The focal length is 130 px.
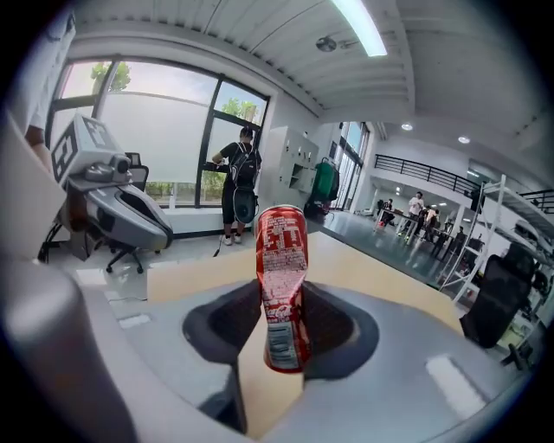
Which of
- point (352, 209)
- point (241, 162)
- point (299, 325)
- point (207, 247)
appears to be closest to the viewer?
point (299, 325)

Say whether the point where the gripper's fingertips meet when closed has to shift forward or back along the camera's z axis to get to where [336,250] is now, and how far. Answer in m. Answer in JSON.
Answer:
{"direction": "forward", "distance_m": 0.646}

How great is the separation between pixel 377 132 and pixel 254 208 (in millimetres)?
7084

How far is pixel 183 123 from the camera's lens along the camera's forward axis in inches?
51.05

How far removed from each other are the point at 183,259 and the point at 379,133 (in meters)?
8.193

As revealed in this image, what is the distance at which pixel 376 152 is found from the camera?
528.5 cm

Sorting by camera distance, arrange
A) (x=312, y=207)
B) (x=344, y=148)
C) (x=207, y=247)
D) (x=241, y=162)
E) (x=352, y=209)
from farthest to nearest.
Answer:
(x=352, y=209) > (x=344, y=148) > (x=312, y=207) > (x=207, y=247) > (x=241, y=162)

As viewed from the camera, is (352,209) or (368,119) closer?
(368,119)

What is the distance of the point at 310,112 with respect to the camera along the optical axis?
2156 mm

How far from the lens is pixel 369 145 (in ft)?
15.832

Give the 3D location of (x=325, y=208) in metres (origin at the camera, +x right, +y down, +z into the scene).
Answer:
(1.230, -0.279, 3.514)

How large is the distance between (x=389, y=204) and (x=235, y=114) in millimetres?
5821

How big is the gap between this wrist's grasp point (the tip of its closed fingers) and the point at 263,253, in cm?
2.4

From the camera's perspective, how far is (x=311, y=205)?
10.157 ft

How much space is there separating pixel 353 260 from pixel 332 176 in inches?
100.04

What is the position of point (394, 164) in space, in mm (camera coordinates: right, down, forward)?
(5366, -2544, 4819)

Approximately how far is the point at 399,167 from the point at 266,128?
6489 mm

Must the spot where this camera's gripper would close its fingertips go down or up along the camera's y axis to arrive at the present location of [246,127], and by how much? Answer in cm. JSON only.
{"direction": "up", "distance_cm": 118.5}

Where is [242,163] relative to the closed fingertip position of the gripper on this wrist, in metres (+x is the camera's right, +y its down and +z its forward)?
(-0.441, -0.689, 1.299)

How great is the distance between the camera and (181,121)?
1.265m

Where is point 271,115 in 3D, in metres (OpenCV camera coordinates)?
(-0.166, -1.656, 1.783)

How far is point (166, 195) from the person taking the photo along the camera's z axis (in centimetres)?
152.9

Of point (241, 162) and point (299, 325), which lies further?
point (241, 162)

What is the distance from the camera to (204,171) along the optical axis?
1760mm

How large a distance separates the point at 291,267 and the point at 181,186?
2.187 m

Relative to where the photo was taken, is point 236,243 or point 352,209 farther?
point 352,209

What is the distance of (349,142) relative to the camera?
3.806 meters
